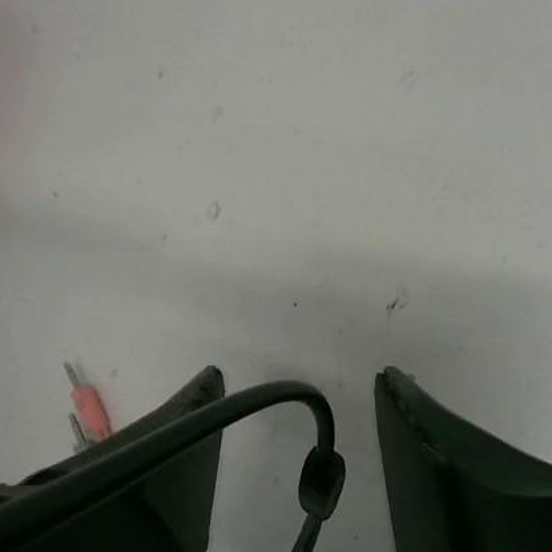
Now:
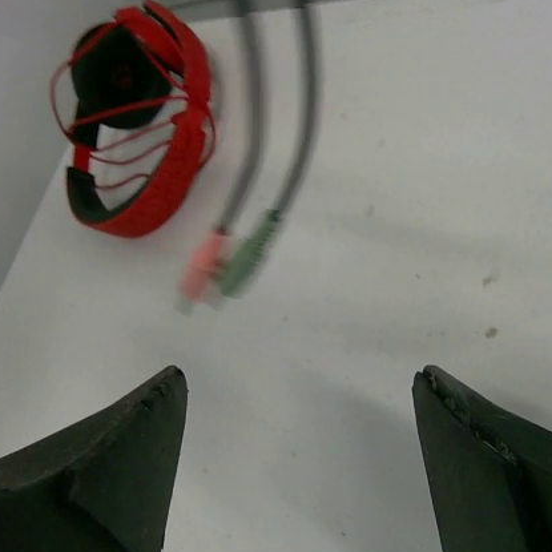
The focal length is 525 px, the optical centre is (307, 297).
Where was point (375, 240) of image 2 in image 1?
[226, 257]
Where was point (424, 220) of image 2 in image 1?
[292, 226]
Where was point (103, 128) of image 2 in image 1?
out of view
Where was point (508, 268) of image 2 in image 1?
[416, 293]
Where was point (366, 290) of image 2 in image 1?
[222, 331]
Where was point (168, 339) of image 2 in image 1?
out of view
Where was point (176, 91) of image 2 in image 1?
out of view
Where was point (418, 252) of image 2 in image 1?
[288, 273]
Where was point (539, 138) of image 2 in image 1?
[435, 109]
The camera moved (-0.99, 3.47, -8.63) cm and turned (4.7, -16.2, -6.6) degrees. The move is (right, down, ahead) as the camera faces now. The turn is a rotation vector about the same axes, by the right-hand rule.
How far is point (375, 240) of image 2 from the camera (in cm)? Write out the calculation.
Same point in image 1: (226, 257)
Lens distortion: small
With the camera's turn undone = (226, 257) rotated by (-4.7, 16.2, 6.6) degrees = (378, 300)
Parallax in y = 300 − 240 = 60 px
Pixels from centre = 300 − 297 = 3 px
Depth = (focal length × move down − pixels from centre × move ahead) ÷ parallax = (525 × 3.47 − 3 × (-8.63)) ÷ 60 = (1821.75 − (-25.89)) ÷ 60 = 1847.64 ÷ 60 = 30.8 cm
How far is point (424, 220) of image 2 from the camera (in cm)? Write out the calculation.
Same point in image 1: (292, 226)
Lens distortion: small
With the camera's turn undone = (292, 226) rotated by (-4.7, 16.2, 6.6) degrees = (449, 275)
Parallax in y = 275 − 220 = 55 px
Pixels from centre = 275 − 297 = -22 px
Depth = (focal length × move down − pixels from centre × move ahead) ÷ parallax = (525 × 3.47 − (-22) × (-8.63)) ÷ 55 = (1821.75 − 189.86) ÷ 55 = 1631.89 ÷ 55 = 29.7 cm
